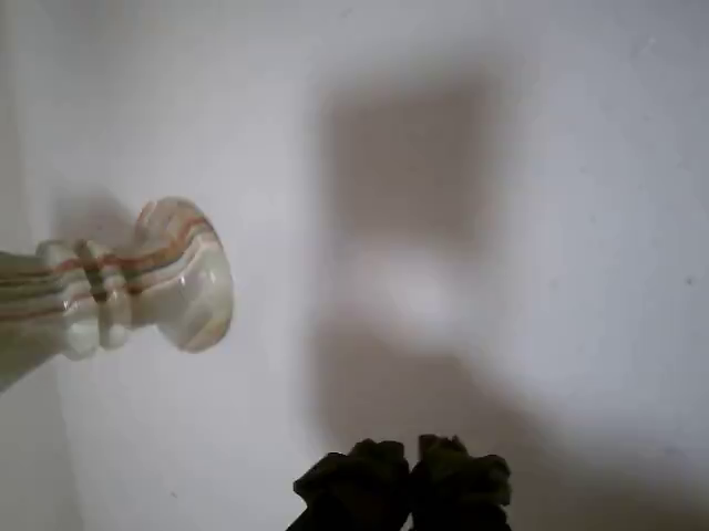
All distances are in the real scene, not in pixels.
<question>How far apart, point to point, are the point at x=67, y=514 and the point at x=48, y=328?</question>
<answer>approximately 46.3cm</answer>
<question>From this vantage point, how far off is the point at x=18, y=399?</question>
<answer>approximately 39.8cm</answer>
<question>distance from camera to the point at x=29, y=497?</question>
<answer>approximately 41.8cm</answer>
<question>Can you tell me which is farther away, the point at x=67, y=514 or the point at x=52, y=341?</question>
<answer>the point at x=67, y=514</answer>
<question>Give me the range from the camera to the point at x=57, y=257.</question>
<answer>approximately 12.3cm</answer>
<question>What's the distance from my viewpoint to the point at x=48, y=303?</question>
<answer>approximately 11.8cm</answer>
